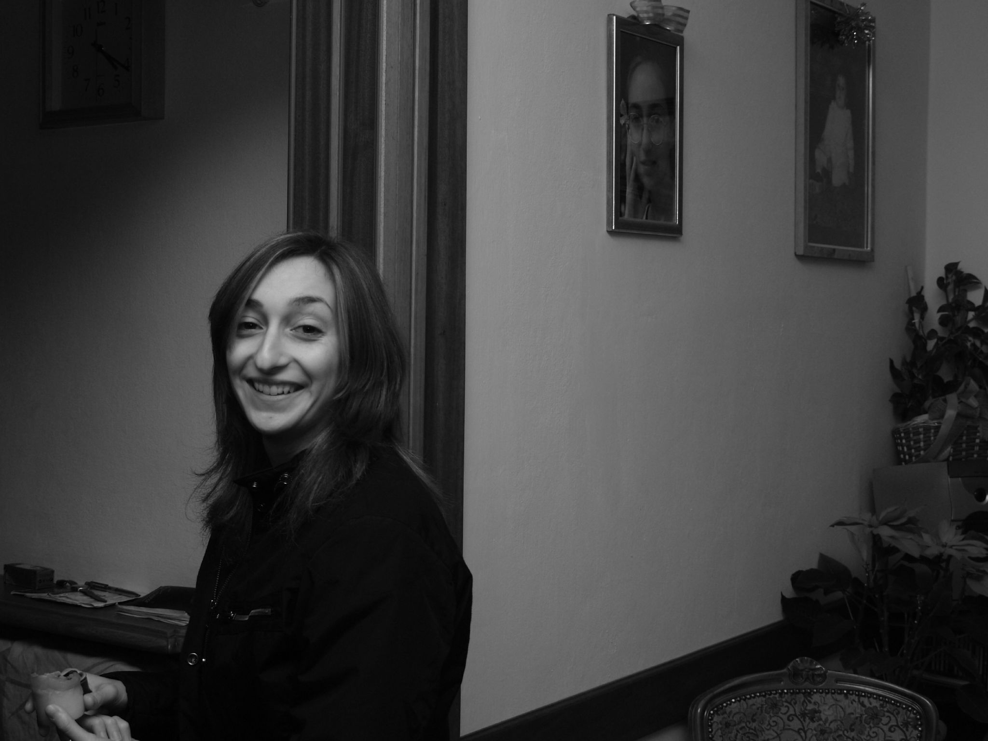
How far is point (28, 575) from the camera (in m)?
3.35
